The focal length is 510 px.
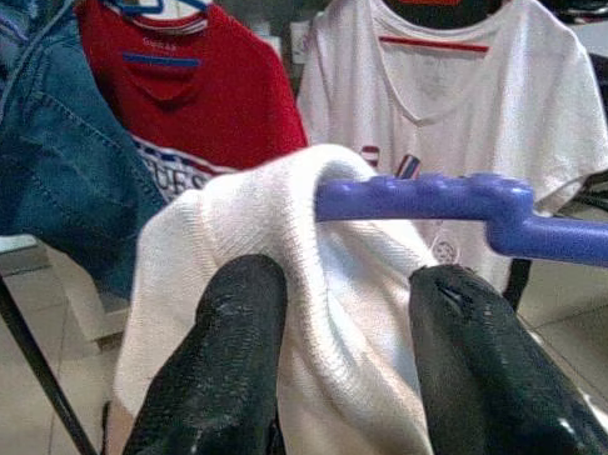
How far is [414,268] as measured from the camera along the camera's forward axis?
11.0cm

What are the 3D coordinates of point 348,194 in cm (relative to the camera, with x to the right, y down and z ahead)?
(0.9, -0.7, 10.3)

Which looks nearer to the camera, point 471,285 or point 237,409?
point 237,409

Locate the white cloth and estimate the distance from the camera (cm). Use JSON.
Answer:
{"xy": [279, 216], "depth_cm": 10.0}

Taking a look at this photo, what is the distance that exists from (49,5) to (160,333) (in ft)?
1.677

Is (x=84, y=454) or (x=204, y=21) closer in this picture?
(x=204, y=21)

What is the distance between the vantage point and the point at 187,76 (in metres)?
0.549

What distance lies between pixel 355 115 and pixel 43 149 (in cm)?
40.4

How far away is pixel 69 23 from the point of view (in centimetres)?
50.3

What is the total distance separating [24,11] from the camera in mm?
516

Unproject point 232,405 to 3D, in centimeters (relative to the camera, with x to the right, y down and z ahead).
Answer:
(-0.9, 2.1, 6.0)

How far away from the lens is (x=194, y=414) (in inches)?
2.30

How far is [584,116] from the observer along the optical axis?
598mm

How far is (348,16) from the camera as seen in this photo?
677 millimetres

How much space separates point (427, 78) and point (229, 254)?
0.624 m

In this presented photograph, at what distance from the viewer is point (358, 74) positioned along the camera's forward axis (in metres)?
0.698

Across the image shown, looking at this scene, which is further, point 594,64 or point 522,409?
point 594,64

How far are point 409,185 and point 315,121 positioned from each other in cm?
69.1
